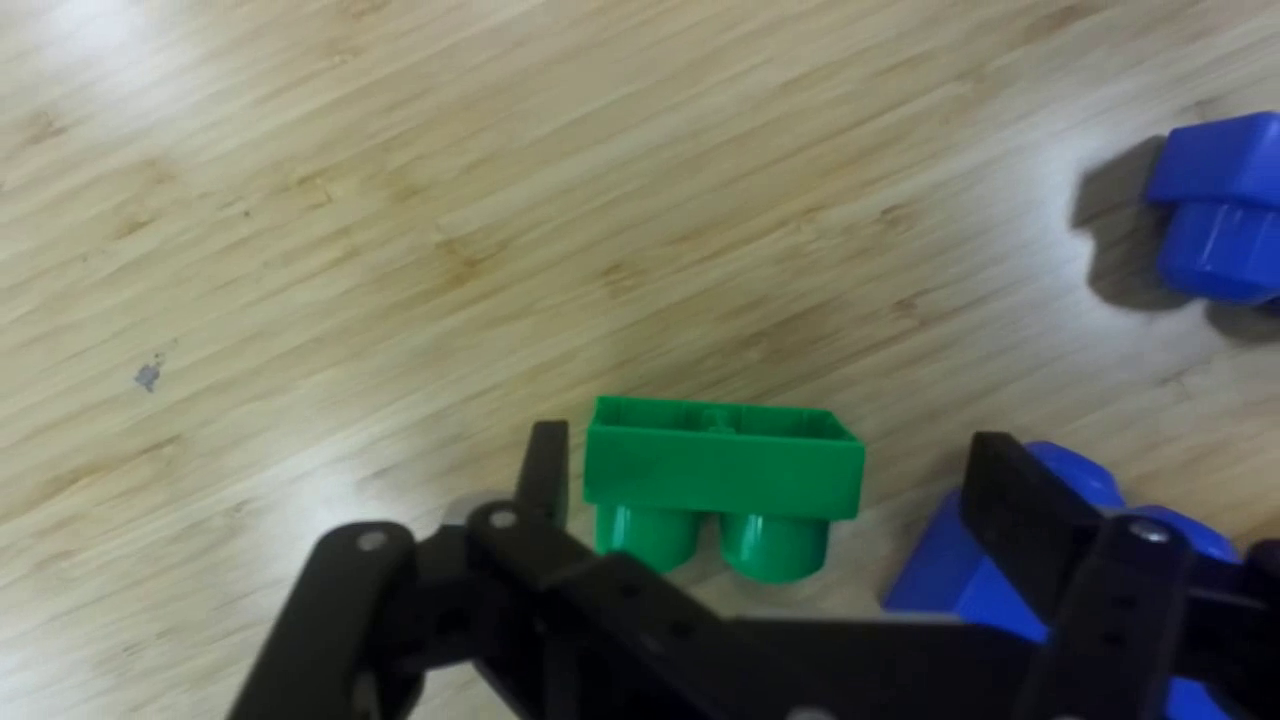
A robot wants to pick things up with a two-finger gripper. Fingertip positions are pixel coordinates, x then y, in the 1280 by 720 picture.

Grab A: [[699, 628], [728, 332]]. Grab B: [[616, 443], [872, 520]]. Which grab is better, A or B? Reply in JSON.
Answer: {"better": "A", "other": "finger_hits_object"}

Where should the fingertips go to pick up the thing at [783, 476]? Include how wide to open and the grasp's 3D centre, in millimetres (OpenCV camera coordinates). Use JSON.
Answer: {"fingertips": [[700, 592], [715, 371]], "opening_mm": 56, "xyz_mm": [17, 30, 182]}

